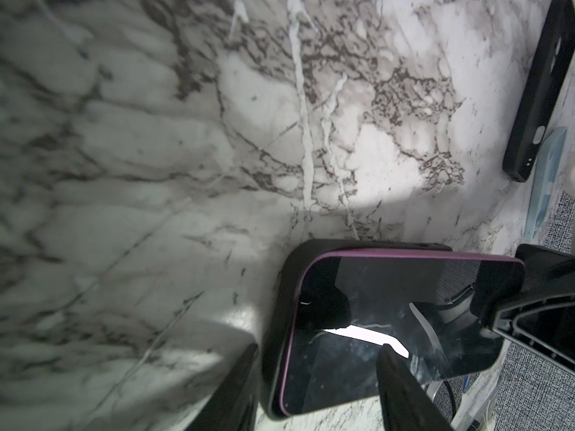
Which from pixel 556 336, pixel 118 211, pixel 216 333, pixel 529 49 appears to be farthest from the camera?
pixel 529 49

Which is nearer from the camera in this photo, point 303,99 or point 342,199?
point 303,99

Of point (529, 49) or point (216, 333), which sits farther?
point (529, 49)

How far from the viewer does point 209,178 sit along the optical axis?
0.245 ft

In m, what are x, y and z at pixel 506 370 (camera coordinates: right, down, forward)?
(0.570, 0.378, 0.552)

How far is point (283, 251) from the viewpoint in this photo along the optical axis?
0.095 meters

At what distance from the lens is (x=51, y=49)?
0.054 m

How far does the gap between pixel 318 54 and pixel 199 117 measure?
0.152 feet

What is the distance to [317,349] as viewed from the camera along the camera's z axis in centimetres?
9.7

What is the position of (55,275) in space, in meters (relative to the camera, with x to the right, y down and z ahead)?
(-0.052, 0.013, 0.062)

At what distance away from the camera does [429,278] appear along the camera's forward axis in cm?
11.3

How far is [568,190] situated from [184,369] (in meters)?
0.244

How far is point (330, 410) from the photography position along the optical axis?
5.41 inches

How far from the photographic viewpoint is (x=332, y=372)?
104mm

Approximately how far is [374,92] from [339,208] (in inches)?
1.95

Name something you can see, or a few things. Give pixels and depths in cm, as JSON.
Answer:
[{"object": "phone", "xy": [365, 298], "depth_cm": 10.0}]

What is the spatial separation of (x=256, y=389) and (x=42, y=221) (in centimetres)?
7.9

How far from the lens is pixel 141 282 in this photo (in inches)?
2.81
